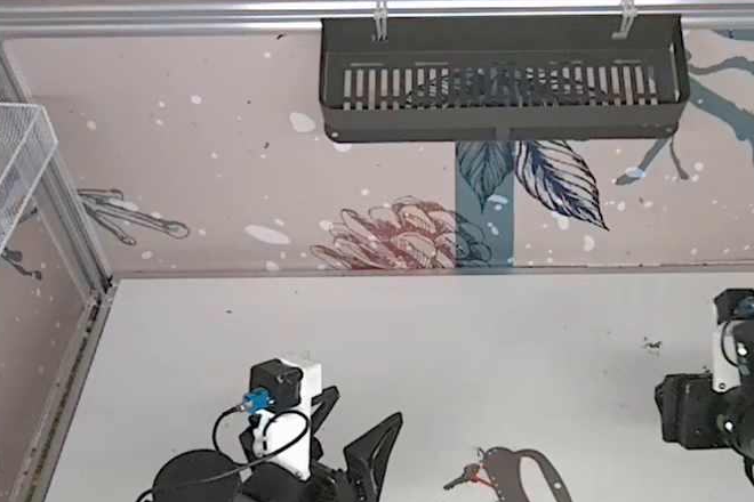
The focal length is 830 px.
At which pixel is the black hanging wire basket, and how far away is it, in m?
(446, 79), 1.107 m
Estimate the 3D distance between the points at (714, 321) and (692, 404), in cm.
8.3
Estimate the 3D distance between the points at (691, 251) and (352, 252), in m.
0.522
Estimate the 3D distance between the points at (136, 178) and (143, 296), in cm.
18.4
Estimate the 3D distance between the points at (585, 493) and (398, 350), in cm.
32.9
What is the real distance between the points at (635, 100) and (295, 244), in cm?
56.4
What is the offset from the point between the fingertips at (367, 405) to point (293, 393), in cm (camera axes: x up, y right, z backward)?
1.8, -4.2, 12.1
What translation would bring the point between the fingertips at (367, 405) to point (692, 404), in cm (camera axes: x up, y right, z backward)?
-0.1, 29.5, -3.3
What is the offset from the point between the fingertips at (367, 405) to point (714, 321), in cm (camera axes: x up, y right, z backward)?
7.5, 32.1, -5.1
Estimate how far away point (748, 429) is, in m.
0.695
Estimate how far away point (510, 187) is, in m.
1.201
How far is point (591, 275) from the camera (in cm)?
128.2
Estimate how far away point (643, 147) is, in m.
1.147
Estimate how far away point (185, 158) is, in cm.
114.5
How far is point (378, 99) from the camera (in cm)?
96.6
